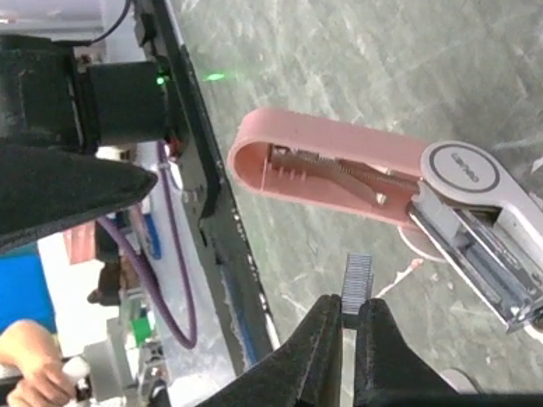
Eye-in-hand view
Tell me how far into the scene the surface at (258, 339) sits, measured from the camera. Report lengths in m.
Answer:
0.433
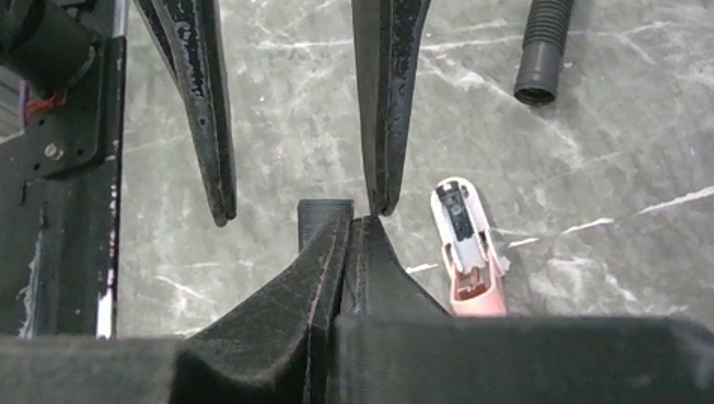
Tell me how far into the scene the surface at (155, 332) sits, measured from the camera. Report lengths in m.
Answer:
0.429
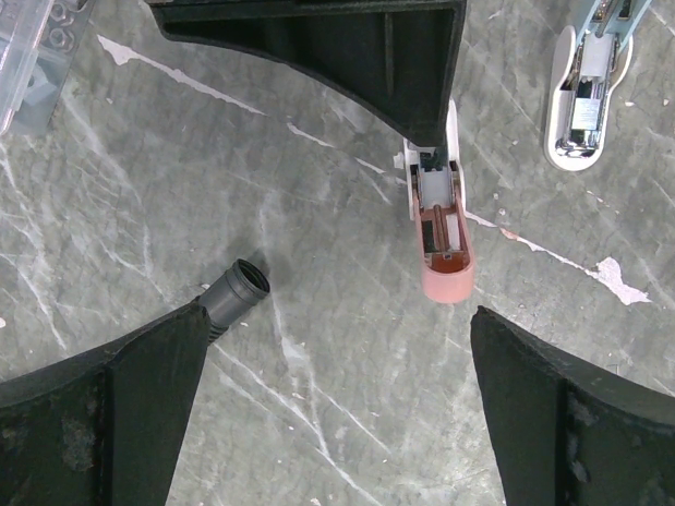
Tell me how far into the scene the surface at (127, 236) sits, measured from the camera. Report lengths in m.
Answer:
0.274
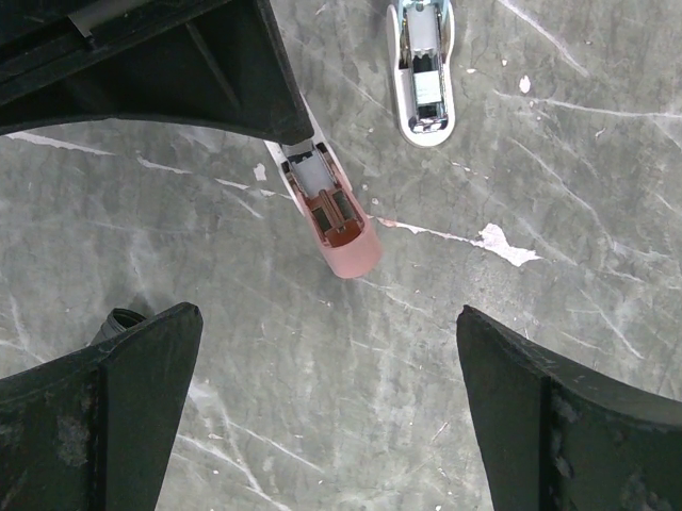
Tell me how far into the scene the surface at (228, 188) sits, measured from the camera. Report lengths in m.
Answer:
0.237
